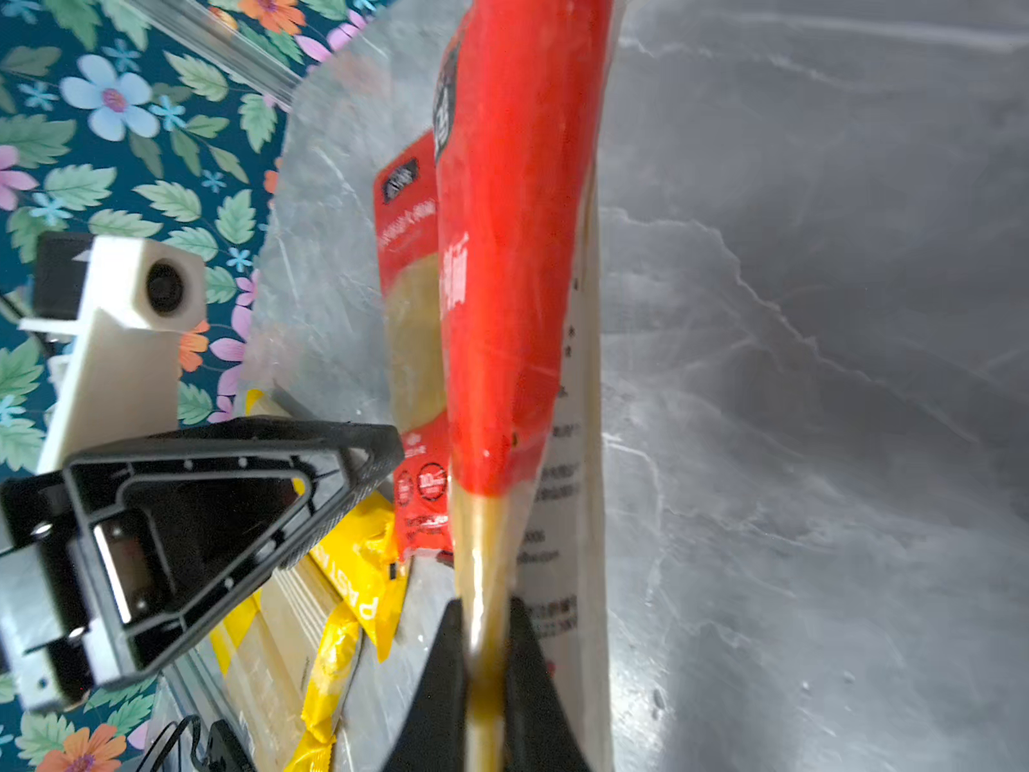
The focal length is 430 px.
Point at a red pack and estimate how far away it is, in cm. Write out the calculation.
Position in the image: (404, 197)
Edges: (403, 152), (422, 548)
Span in pixels = sqrt((422 - 403)**2 + (548 - 152)**2) = 396 px
Physical span ~ 27.7 cm
Distance from the camera = focal length * physical span / span in pixels = 430 * 27.7 / 396 = 30.1 cm
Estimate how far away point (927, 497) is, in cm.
14.5
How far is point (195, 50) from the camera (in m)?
0.587
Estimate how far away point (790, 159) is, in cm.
18.8
